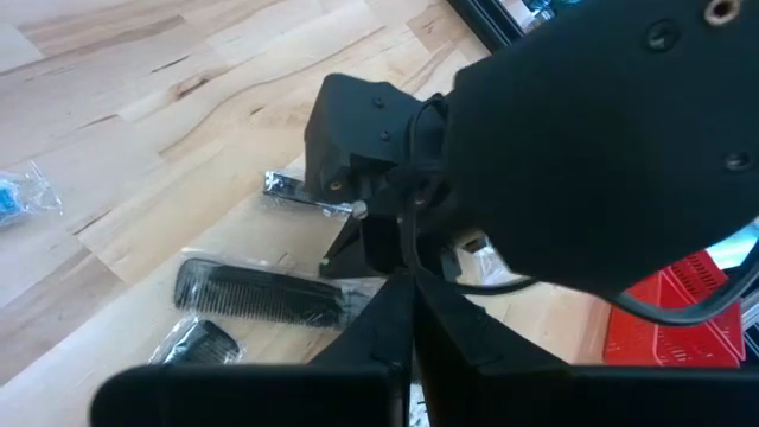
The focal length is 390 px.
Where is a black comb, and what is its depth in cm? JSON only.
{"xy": [225, 290], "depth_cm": 22.5}
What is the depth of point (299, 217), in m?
0.268
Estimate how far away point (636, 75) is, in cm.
7.5
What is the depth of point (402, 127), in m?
0.160
